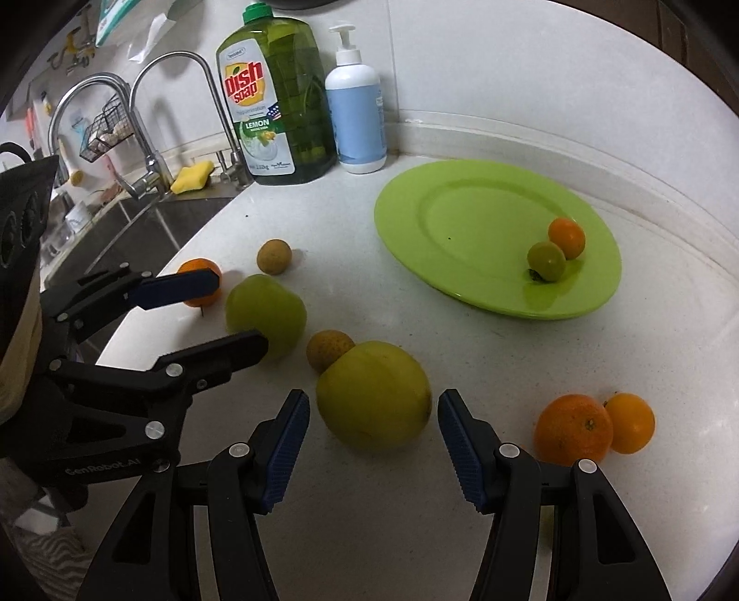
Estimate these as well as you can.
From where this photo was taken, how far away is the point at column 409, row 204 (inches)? 9.3 inches
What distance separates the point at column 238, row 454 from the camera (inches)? 2.8 inches
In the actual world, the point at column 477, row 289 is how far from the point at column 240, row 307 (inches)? 5.5 inches
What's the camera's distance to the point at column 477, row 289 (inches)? 6.6 inches
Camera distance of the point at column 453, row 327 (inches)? 6.8 inches
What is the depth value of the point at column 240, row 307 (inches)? 5.6 inches
